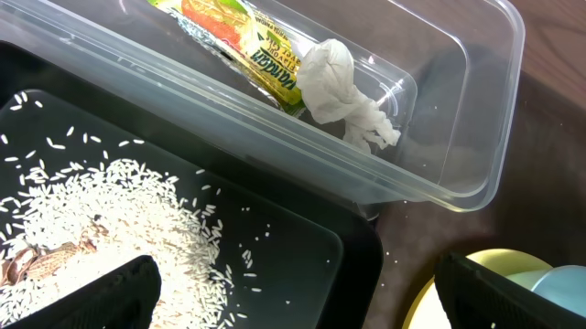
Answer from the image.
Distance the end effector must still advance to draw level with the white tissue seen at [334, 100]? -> 12.1 centimeters
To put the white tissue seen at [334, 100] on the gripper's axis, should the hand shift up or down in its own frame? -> up
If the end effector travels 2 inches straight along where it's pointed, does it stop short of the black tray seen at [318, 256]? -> yes
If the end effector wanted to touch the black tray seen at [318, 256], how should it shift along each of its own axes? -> 1.7 centimeters right / 8.2 centimeters down / 9.4 centimeters forward
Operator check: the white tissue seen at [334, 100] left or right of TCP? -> right
